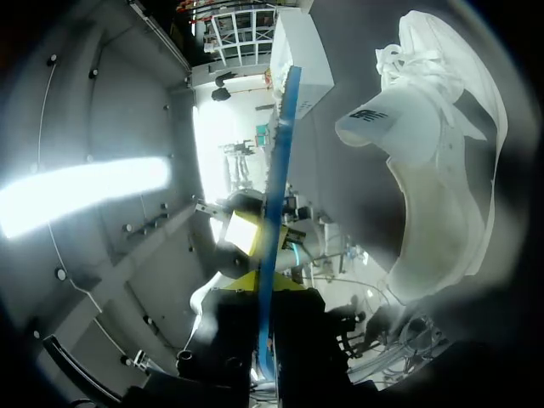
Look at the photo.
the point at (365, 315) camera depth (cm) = 152
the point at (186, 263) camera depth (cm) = 388
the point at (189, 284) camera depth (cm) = 375
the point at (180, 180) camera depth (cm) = 431
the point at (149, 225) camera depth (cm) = 268
